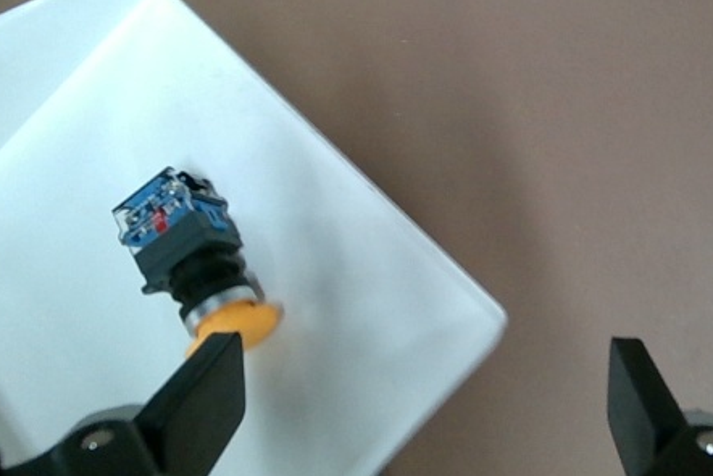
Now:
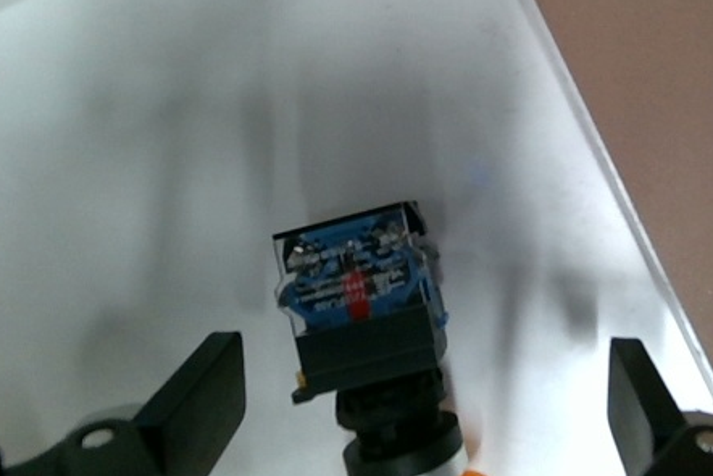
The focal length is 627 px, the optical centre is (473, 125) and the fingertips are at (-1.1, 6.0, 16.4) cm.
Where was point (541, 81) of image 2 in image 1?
[254, 89]
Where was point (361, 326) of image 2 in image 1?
[164, 234]
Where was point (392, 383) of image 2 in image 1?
[188, 257]
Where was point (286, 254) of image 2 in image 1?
[120, 216]
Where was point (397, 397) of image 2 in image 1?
[194, 263]
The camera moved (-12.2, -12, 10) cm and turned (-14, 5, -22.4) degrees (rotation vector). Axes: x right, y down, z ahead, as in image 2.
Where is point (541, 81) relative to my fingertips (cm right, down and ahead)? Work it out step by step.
Same point in image 1: (254, 89)
Lens distortion: small
With the camera's turn undone = (254, 89) rotated by (14, -5, 22.4) degrees = (241, -173)
Disparity in x = 241 − 541 = -300 px
Pixels from centre = 241 − 473 = -232 px
Depth = (focal length × move right − pixels from centre × move ahead) / disparity = (627 × (-12.2) − (-232) × 10) / (-300) = (-7649.4 − (-2320)) / (-300) = -5329.4 / (-300) = 17.8 cm
Right of the camera = (x − centre x) × depth / focal length = (541 − 473) × 17.8 / 627 = 1.9 cm
Down from the camera = (y − centre y) × depth / focal length = (81 − 125) × 17.8 / 627 = -1.2 cm
Offset = (right, down, depth) − fingertips = (1.9, -1.2, 17.8) − (-1.1, 6.0, 16.4) = (3.0, -7.2, 1.4) cm
Between the fingers? no
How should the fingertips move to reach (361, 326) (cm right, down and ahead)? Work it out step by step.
Same point in image 1: (164, 234)
Lens distortion: small
With the camera's turn undone = (164, 234) rotated by (14, -5, 22.4) degrees = (101, -60)
Disparity in y = -60 − 326 = -386 px
Pixels from centre = -60 − 125 = -185 px
Depth = (focal length × move down − pixels from centre × move ahead) / disparity = (627 × (-12) − (-185) × 10) / (-386) = (-7524 − (-1850)) / (-386) = -5674 / (-386) = 14.7 cm
Right of the camera = (x − centre x) × depth / focal length = (361 − 473) × 14.7 / 627 = -2.6 cm
Down from the camera = (y − centre y) × depth / focal length = (326 − 125) × 14.7 / 627 = 4.7 cm
Offset = (right, down, depth) − fingertips = (-2.6, 4.7, 14.7) − (-1.1, 6.0, 16.4) = (-1.5, -1.3, -1.7) cm
Between the fingers? maybe
